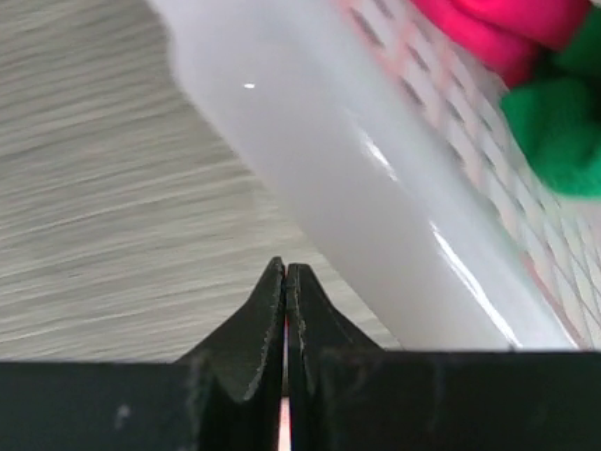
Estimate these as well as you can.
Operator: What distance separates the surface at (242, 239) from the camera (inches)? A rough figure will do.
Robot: 7
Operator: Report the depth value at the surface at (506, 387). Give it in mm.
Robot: 34
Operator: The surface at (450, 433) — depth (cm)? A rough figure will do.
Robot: 3
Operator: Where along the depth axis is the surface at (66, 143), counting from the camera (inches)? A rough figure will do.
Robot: 7
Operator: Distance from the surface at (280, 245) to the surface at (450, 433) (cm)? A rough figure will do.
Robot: 15
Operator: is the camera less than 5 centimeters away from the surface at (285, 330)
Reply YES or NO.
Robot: NO.
